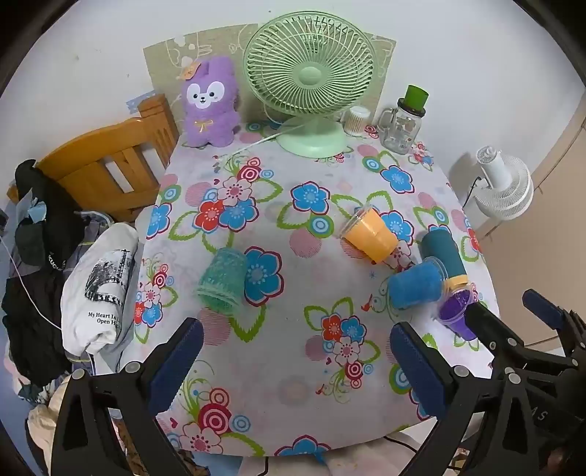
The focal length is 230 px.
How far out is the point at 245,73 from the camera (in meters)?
0.281

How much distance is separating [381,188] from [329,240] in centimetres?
18.4

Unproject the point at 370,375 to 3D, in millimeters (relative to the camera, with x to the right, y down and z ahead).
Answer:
(112, 177, 285)

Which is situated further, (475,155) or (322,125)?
(475,155)

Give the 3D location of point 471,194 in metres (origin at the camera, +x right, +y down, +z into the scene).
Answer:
(0.677, -0.232, 0.641)

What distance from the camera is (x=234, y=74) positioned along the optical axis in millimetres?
368

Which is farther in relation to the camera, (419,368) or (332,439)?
(332,439)

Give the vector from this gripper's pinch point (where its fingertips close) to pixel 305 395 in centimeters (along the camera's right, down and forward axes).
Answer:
(1.5, 16.3, 14.0)

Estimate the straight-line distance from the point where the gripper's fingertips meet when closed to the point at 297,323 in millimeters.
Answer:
198

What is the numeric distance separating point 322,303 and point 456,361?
272mm

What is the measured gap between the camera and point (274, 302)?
329 mm

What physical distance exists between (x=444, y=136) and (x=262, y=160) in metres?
0.649

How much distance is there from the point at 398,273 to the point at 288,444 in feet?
0.996

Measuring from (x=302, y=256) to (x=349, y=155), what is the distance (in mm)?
290

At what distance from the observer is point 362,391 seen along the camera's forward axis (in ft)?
0.900

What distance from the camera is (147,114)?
0.386 metres

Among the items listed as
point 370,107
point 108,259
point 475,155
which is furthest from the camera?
point 475,155

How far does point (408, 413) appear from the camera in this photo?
25.4cm

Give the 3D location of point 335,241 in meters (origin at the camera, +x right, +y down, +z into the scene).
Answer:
(0.069, -0.024, 0.378)

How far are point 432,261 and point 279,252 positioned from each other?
0.811 feet

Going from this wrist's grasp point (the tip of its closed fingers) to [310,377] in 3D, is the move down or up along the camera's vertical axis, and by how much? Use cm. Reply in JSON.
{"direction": "down", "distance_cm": 13.7}

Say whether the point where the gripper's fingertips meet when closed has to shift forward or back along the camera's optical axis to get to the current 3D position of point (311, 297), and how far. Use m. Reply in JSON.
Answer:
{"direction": "forward", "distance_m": 0.205}

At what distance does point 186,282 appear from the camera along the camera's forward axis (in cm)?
33.4

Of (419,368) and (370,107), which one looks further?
(370,107)

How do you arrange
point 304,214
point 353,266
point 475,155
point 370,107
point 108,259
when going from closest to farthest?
point 353,266 < point 304,214 < point 108,259 < point 370,107 < point 475,155

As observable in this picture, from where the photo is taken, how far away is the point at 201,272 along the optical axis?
343mm

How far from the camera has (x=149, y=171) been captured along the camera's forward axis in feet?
1.923
